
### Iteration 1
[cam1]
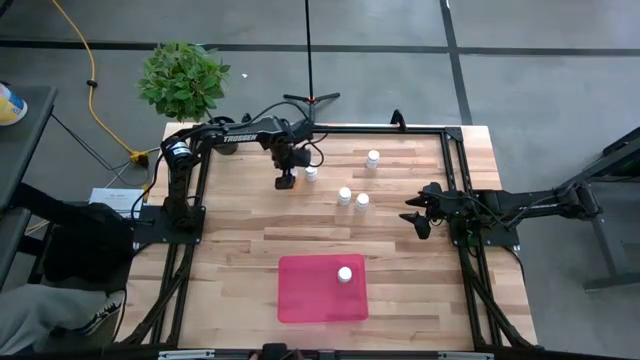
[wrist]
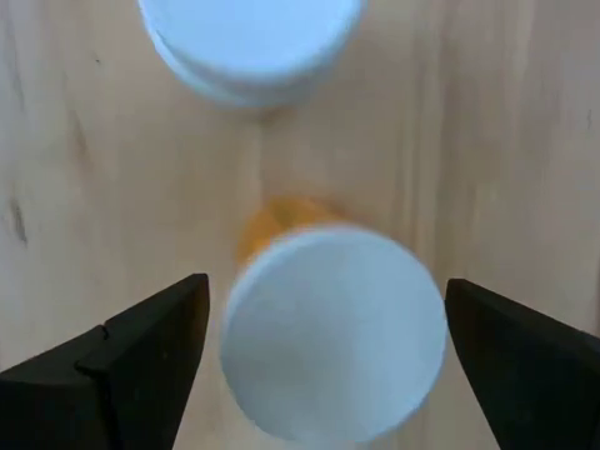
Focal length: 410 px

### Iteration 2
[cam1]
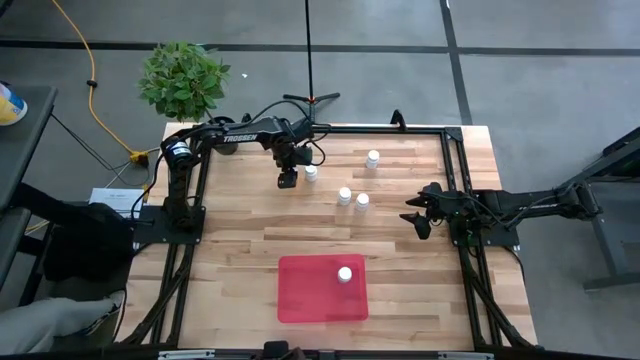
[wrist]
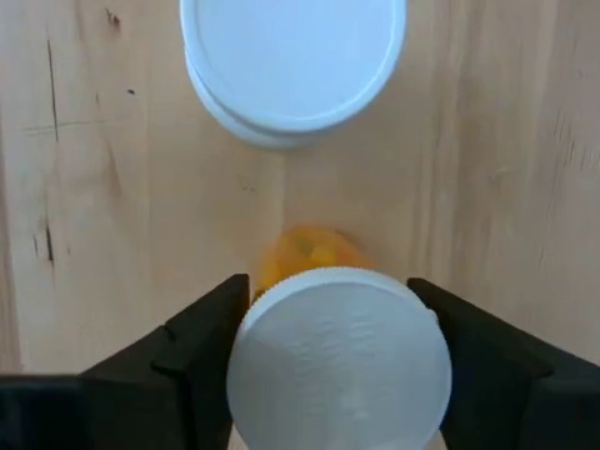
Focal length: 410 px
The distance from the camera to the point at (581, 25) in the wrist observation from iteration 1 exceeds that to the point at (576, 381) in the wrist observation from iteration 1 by 7 centimetres.
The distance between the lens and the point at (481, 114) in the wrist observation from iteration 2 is 14 centimetres.
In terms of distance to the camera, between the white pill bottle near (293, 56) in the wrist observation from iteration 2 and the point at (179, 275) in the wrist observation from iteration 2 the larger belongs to the point at (179, 275) in the wrist observation from iteration 2.
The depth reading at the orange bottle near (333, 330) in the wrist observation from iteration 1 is 7 centimetres.
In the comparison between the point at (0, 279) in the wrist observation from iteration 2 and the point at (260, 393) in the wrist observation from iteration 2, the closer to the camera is the point at (260, 393) in the wrist observation from iteration 2.
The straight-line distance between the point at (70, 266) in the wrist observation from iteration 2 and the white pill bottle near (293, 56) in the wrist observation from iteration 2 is 11 centimetres.
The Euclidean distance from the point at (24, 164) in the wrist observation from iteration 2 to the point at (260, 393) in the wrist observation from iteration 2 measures 11 centimetres.
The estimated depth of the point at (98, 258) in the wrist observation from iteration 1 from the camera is 13 centimetres.
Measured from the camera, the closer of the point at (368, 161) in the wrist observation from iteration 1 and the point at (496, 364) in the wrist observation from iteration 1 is the point at (496, 364) in the wrist observation from iteration 1.
